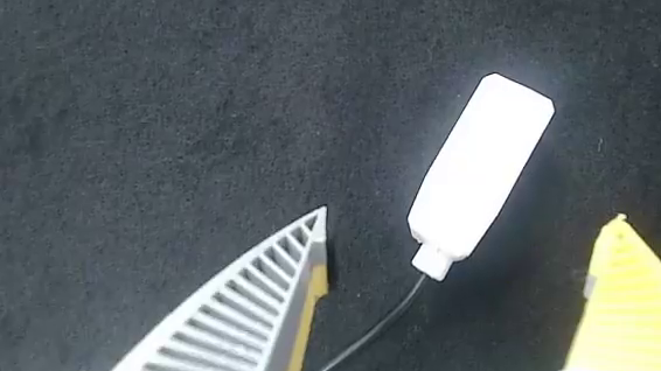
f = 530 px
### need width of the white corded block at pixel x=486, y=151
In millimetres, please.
21 millimetres

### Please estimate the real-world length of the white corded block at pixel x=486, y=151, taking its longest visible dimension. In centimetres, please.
5.5 centimetres, roughly.

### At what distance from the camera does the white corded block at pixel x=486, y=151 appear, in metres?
It's about 0.135 metres away.

